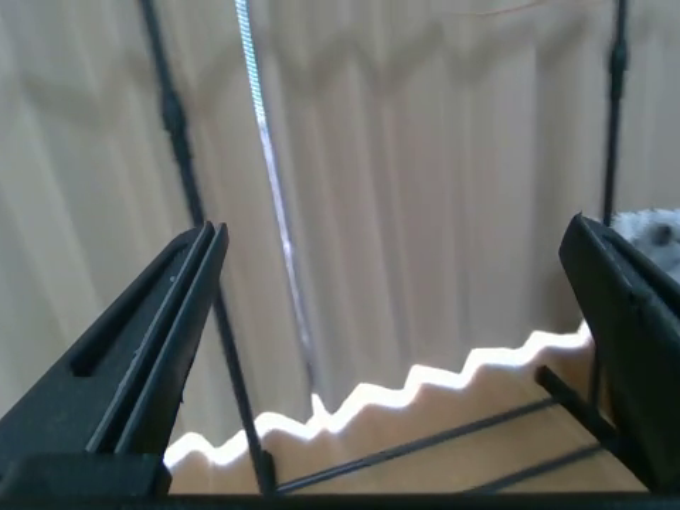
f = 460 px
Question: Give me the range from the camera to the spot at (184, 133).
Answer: Approximately 61.4 cm.

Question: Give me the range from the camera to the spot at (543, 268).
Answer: Approximately 119.2 cm.

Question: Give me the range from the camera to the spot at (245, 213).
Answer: Approximately 97.7 cm.

